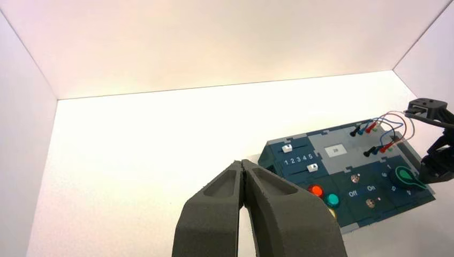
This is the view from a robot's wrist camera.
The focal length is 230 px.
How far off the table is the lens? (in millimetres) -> 509 mm
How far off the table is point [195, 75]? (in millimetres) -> 50 mm
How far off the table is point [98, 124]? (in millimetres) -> 0 mm
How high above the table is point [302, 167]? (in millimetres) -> 87 mm
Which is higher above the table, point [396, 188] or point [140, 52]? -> point [140, 52]
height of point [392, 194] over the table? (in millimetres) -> 86 mm
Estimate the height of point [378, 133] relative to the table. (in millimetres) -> 86 mm
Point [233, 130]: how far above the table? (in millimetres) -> 0 mm
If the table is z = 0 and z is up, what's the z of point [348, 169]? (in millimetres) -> 85 mm
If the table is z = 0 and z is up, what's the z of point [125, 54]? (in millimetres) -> 132 mm
